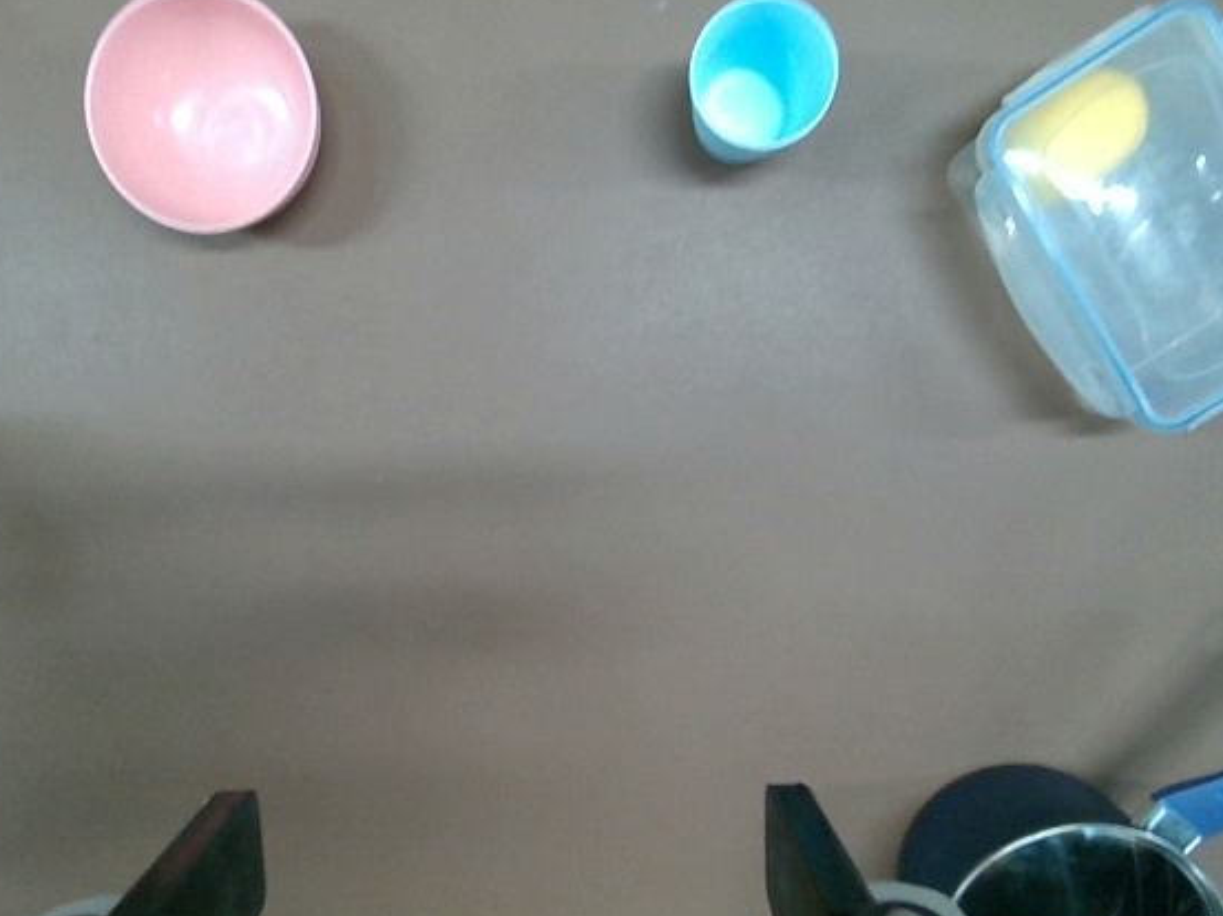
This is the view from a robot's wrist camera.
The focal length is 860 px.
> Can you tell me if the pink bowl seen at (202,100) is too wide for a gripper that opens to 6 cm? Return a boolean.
true
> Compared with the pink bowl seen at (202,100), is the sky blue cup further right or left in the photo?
right
